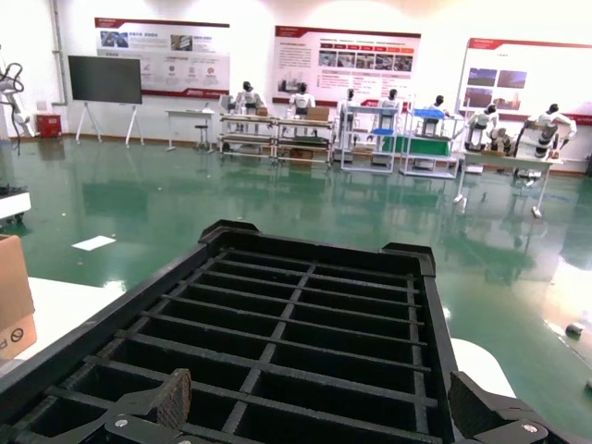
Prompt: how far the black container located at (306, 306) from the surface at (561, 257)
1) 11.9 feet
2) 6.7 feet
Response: 1)

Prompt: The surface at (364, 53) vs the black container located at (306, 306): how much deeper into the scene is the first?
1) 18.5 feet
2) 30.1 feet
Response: 1)

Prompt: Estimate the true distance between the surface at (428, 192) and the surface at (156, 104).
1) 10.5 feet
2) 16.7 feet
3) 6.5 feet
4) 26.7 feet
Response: 2)

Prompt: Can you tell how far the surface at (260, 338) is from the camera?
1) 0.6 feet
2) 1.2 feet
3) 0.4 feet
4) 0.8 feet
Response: 2)

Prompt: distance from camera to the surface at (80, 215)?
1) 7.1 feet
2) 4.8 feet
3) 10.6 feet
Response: 3)

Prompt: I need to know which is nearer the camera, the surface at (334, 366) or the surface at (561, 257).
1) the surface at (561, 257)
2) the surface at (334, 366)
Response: 2)

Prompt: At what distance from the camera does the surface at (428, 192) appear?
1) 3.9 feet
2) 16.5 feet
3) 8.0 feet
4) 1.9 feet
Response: 2)

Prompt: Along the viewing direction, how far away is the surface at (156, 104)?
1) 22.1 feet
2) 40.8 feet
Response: 1)

